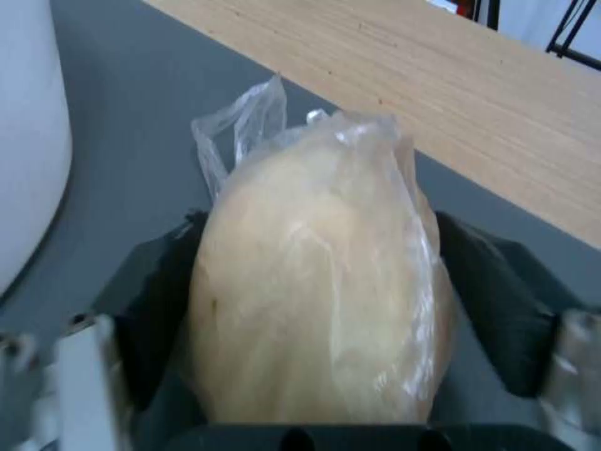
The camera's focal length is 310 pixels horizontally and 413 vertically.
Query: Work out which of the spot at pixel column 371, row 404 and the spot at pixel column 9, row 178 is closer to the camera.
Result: the spot at pixel column 371, row 404
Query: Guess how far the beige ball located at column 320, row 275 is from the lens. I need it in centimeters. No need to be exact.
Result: 8 centimetres
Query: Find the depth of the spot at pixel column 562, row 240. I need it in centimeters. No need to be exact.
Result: 15 centimetres
